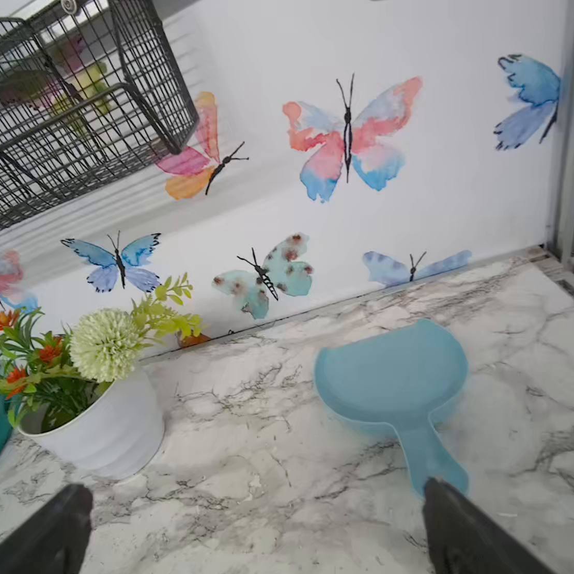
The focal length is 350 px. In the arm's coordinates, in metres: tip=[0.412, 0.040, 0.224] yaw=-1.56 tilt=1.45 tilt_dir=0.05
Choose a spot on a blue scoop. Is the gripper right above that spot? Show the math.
Blue scoop: at (392, 375)
Spot straight below the gripper: below the picture
Gap right in the picture ≈ 0.081 m
Gap up in the picture ≈ 0.207 m
Picture right, in the arm's axes = (cos(yaw), sin(yaw)) = (cos(-1.56), sin(-1.56)) = (0.011, -1.000)
Picture up, in the arm's axes = (-sin(yaw), cos(yaw)) = (1.000, 0.011)
Move = gap right × picture right + gap up × picture up = 0.081 × (0.011, -1.000) + 0.207 × (1.000, 0.011) = (0.208, -0.079) m
Target = tip + move = (0.412, 0.040) + (0.208, -0.079) = (0.620, -0.039) m
Length of the move = √(0.208² + (-0.079)²) = 0.222 m
Lined up (within 0.02 m)? 0.222 ≥ 0.02, so no
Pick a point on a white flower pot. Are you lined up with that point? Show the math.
White flower pot: at (103, 430)
Spot straight below the gripper: below the picture
Gap right in the picture ≈ -0.197 m
Gap up in the picture ≈ 0.167 m
Picture right, in the arm's axes = (cos(yaw), sin(yaw)) = (cos(-1.56), sin(-1.56)) = (0.011, -1.000)
Picture up, in the arm's axes = (-sin(yaw), cos(yaw)) = (1.000, 0.011)
Move = gap right × picture right + gap up × picture up = -0.197 × (0.011, -1.000) + 0.167 × (1.000, 0.011) = (0.165, 0.199) m
Target = tip + move = (0.412, 0.040) + (0.165, 0.199) = (0.577, 0.239) m
Length of the move = √(0.165² + 0.199²) = 0.259 m
Lined up (within 0.02 m)? 0.259 ≥ 0.02, so no
